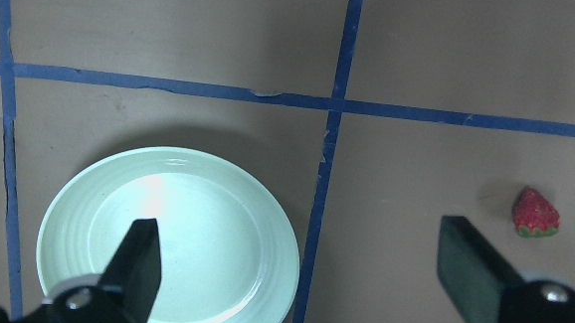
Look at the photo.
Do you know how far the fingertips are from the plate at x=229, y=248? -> 22.1 cm away.
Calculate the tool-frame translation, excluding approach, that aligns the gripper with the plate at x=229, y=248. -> Shift 4.4 cm to the left and 10.5 cm down.
